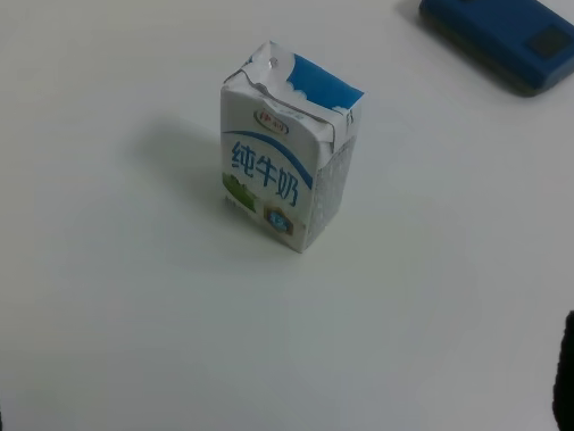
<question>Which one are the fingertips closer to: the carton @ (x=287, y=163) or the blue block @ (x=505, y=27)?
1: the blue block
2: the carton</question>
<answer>2: the carton</answer>
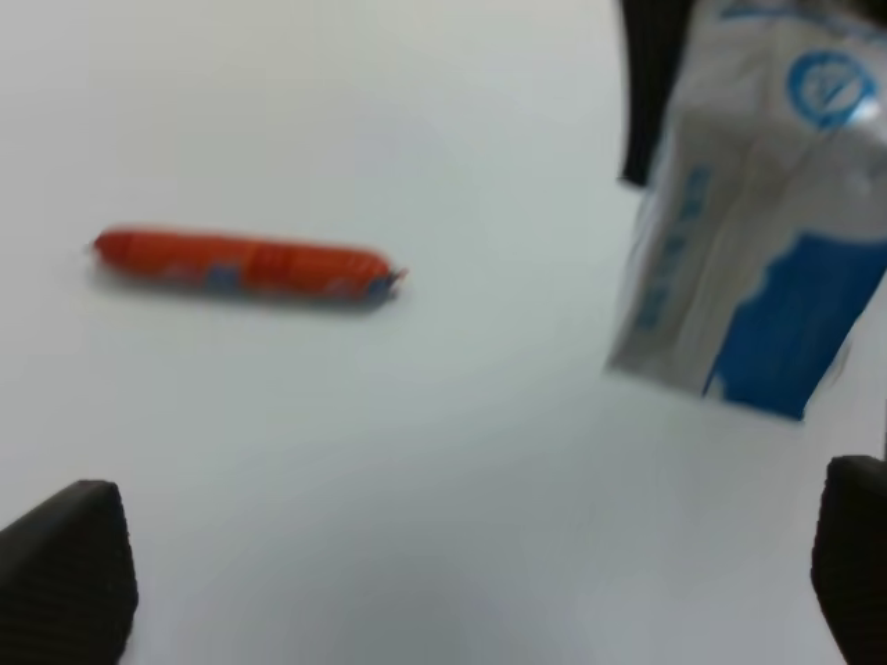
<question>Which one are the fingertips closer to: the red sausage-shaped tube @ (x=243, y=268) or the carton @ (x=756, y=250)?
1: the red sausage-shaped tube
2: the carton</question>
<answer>2: the carton</answer>
